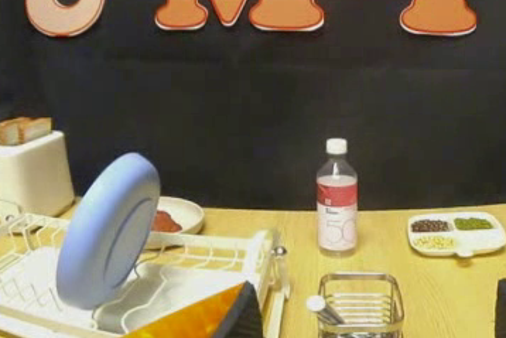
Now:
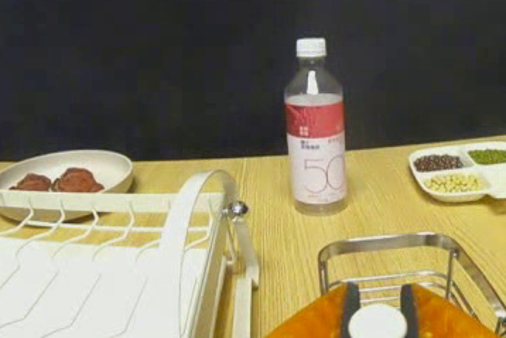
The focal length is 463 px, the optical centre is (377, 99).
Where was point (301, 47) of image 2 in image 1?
[330, 145]
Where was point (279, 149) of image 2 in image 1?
[311, 207]
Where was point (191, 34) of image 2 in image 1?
[249, 112]
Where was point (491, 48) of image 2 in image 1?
[489, 132]
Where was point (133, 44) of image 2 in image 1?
[203, 116]
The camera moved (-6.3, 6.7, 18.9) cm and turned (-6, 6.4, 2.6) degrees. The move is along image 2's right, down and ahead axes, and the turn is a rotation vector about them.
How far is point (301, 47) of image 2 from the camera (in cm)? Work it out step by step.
In image 1: (330, 145)
Lens distortion: too large to triangulate
Depth ≈ 43.6 cm
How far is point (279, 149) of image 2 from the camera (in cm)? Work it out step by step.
In image 1: (311, 207)
Lens distortion: too large to triangulate
Depth ≈ 72.4 cm
